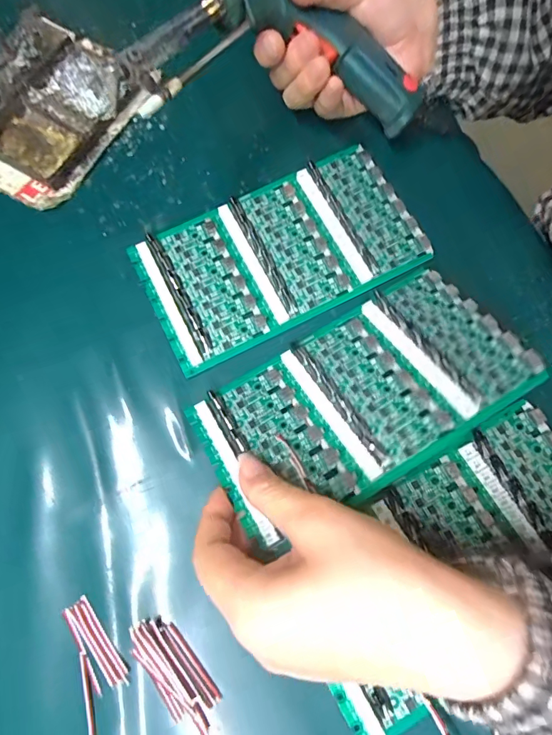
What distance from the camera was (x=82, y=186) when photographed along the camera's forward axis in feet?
1.031

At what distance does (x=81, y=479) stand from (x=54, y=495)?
1.8 cm

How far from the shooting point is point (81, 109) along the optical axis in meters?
0.321

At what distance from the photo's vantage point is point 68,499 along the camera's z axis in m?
0.256

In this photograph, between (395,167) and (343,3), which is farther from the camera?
(395,167)

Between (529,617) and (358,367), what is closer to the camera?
(529,617)

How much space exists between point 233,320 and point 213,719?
0.228 meters

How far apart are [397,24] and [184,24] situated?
0.148 m

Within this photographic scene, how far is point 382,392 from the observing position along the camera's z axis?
0.249m

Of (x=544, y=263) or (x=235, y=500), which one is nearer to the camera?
(x=235, y=500)

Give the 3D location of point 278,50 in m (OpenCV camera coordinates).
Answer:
(0.002, -0.198, 0.261)

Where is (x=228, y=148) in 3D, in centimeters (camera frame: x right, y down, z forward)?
(-3.6, -16.8, 32.2)

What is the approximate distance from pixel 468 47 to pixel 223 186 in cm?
19.4

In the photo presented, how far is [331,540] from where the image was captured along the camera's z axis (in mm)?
169

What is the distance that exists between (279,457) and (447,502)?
0.102m

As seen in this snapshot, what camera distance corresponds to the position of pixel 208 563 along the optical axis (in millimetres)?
187

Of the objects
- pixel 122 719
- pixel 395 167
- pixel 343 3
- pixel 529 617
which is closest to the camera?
pixel 529 617

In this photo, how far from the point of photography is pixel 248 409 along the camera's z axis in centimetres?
26.0

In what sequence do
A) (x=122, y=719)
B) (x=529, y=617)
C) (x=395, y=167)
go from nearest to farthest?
(x=529, y=617)
(x=122, y=719)
(x=395, y=167)

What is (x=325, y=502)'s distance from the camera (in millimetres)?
186

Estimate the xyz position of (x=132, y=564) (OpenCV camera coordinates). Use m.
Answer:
(-0.084, 0.115, 0.246)

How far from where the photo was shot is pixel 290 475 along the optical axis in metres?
0.233

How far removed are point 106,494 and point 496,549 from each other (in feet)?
0.756
